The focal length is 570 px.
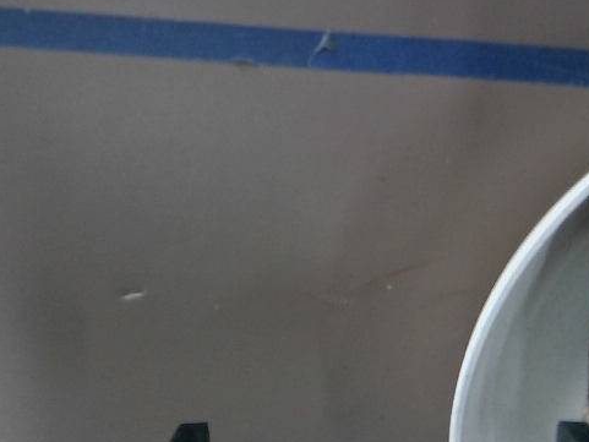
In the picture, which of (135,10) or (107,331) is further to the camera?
(107,331)

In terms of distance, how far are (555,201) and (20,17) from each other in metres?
0.144

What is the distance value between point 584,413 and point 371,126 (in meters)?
0.107

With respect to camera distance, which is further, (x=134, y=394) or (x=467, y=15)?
(x=134, y=394)

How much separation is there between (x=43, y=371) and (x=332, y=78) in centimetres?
11.6

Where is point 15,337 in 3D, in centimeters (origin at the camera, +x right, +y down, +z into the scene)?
(-7.8, 3.3, 16.4)

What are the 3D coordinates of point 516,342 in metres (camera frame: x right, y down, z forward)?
(0.063, 0.034, 0.156)

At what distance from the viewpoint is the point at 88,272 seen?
15.8 centimetres

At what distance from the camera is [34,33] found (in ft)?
0.463

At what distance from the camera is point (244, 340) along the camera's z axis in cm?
16.4

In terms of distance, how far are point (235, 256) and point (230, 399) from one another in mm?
46

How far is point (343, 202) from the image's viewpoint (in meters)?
0.152

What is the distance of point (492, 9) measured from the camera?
0.454ft

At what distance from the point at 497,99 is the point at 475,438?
93 millimetres

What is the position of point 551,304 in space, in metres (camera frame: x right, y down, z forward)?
(0.072, 0.024, 0.155)

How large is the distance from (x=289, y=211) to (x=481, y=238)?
5.4 centimetres

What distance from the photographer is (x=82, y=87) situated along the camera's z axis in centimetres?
14.4

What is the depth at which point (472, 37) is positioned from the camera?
140 mm

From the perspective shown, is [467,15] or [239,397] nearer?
[467,15]

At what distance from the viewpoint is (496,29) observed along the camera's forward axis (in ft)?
0.458

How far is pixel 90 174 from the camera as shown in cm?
15.1
